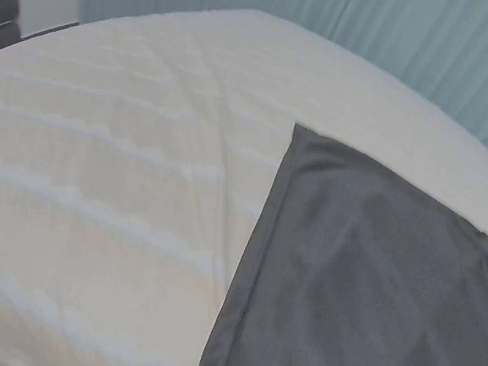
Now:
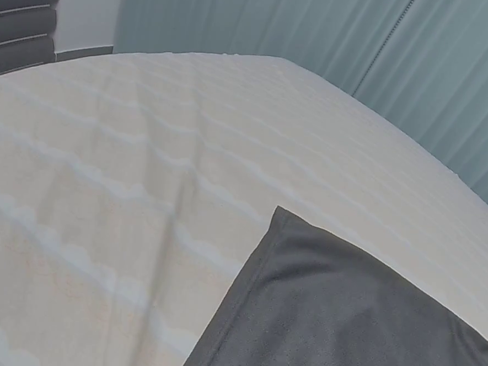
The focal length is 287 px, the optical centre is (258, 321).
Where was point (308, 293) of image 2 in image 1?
[333, 180]
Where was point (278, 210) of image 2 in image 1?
[296, 125]
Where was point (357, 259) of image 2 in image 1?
[364, 161]
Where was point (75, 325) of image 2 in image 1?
[167, 198]
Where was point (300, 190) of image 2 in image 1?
[307, 114]
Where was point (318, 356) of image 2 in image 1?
[351, 219]
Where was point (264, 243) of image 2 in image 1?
[292, 148]
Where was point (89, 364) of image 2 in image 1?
[186, 222]
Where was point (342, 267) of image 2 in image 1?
[354, 166]
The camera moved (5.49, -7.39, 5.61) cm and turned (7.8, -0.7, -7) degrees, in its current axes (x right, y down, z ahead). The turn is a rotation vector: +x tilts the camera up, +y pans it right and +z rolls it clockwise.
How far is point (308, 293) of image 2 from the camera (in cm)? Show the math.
Same point in image 1: (333, 180)
Lens distortion: too large to triangulate
Estimated depth ≈ 23.3 cm
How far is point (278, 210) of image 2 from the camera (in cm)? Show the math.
Same point in image 1: (296, 125)
Lens distortion: too large to triangulate
Estimated depth ≈ 28.4 cm
